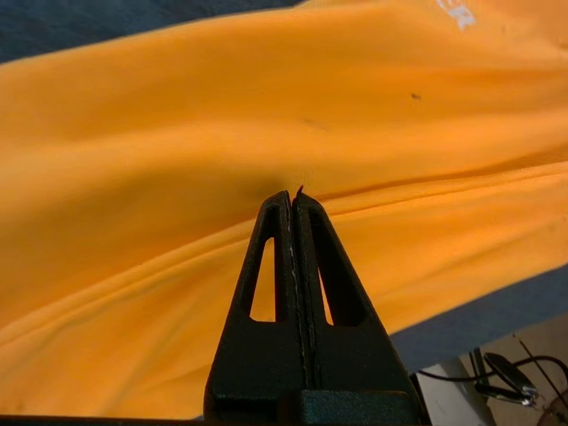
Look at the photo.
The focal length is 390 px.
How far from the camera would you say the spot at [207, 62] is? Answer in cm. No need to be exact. 13 cm.
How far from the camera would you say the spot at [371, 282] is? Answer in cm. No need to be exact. 17 cm.
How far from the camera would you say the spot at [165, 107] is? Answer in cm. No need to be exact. 13 cm.
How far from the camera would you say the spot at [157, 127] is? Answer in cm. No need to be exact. 13 cm.
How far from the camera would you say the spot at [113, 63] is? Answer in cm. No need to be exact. 12 cm.
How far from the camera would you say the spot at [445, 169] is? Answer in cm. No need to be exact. 18 cm.
